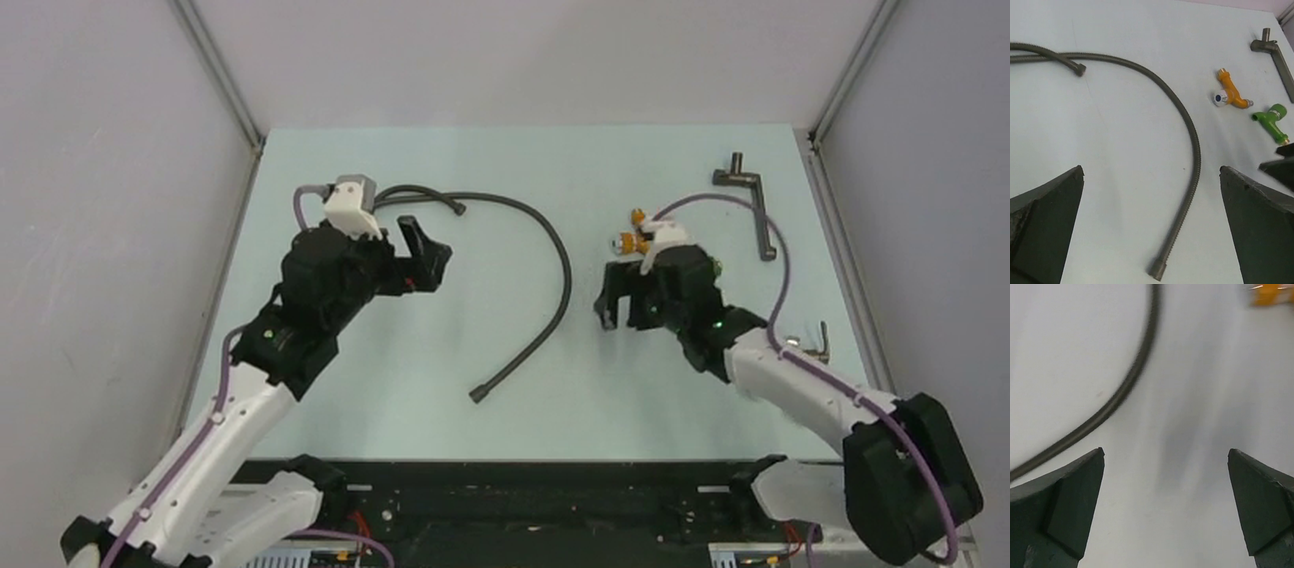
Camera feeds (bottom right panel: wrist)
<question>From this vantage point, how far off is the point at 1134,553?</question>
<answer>25.2 centimetres.</answer>
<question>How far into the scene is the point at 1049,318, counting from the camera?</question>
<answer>29.9 centimetres.</answer>
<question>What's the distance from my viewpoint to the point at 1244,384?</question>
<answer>22.4 centimetres.</answer>
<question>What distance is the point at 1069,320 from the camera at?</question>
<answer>29.0 centimetres.</answer>
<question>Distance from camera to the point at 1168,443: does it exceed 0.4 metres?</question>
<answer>No.</answer>
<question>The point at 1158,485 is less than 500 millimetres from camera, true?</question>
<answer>Yes.</answer>
